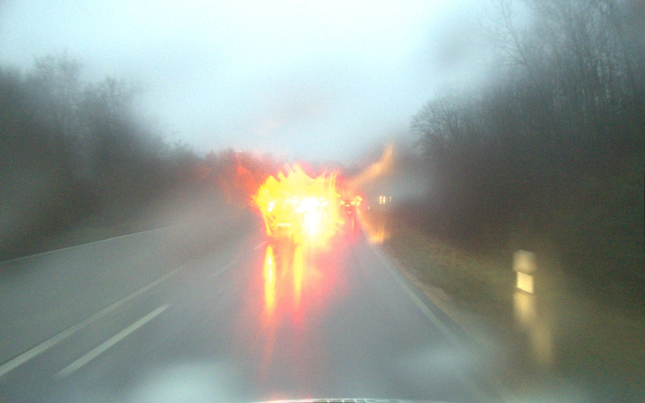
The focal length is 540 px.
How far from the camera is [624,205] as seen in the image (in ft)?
41.3

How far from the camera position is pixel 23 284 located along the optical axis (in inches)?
363

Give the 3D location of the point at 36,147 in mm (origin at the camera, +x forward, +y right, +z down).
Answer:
(27054, -14512, -2416)

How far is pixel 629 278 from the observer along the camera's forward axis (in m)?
11.6

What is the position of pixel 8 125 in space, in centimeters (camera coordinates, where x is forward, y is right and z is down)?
(2263, -1330, -290)

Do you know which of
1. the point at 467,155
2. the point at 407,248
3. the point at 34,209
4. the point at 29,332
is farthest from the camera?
the point at 467,155

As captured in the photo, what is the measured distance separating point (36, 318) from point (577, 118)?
66.7 ft

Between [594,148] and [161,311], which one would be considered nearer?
[161,311]

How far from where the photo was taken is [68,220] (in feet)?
80.6

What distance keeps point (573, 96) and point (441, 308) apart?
16.5m

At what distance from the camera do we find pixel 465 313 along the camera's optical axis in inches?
318

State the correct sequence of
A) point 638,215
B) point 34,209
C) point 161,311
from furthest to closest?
point 34,209, point 638,215, point 161,311

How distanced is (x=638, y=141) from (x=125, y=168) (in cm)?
3645

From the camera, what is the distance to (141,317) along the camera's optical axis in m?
6.83

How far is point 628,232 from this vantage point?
1190cm

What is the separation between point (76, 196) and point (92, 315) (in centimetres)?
2369

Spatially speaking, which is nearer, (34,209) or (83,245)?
(83,245)

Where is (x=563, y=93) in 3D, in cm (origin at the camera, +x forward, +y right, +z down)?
(1970, 858, -362)

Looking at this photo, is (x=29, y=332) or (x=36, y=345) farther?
(x=29, y=332)

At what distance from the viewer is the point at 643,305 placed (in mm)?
9593

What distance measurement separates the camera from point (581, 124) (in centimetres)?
2155

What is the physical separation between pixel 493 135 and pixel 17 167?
22.2 metres

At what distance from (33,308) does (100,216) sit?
999 inches
